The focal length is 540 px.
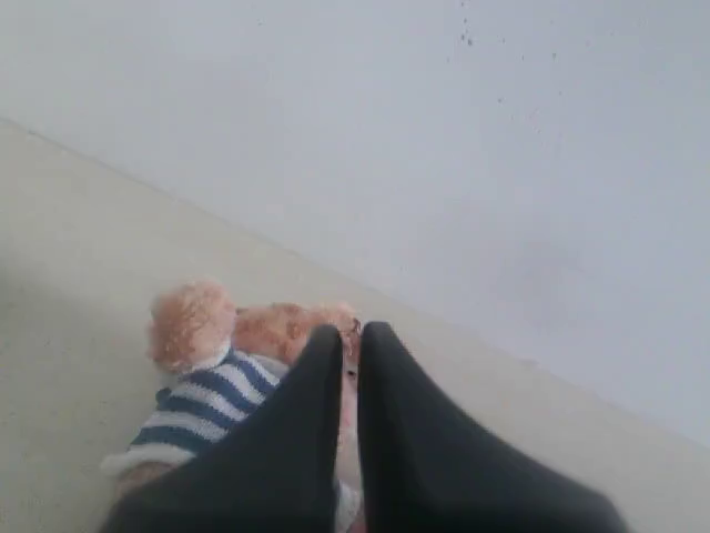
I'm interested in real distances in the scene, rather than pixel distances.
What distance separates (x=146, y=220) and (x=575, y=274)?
0.518 meters

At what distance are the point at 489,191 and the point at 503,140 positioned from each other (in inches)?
2.46

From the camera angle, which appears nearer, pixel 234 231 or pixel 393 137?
pixel 393 137

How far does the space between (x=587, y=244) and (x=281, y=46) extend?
1.412ft

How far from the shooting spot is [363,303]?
27.04 inches

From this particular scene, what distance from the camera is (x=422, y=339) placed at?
26.72 inches

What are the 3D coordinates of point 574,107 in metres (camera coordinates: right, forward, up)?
(0.243, 0.604, 0.148)

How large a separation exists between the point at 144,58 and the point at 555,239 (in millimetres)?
530

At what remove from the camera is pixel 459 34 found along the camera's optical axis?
1.929ft

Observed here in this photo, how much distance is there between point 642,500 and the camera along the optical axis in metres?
0.591

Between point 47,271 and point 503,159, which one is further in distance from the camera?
point 503,159

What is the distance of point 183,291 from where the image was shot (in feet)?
0.925

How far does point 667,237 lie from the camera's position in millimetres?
652

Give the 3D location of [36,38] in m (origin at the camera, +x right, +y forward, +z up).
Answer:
(-0.367, 0.640, 0.236)

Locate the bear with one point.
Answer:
(205, 383)

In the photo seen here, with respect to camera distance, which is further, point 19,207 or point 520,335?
point 520,335

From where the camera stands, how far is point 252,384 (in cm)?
30.0

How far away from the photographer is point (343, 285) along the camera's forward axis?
0.705 m
